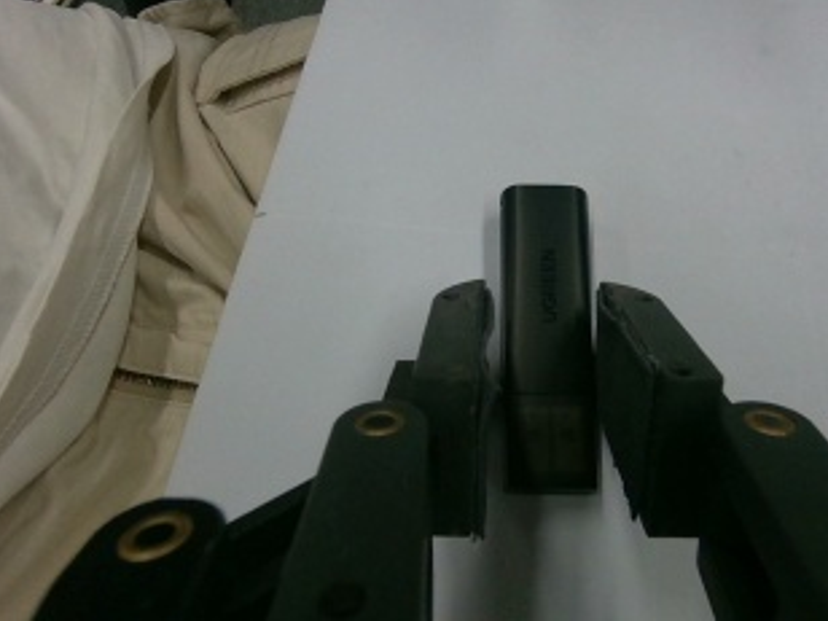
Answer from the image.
Give me the depth of the dark adapter. Roughly is fine.
=> 0.09 m
Tell me if the dark adapter is wider than 0.03 m.
=> No
Whats the length of the dark adapter
Roughly is fine.
=> 0.05 m
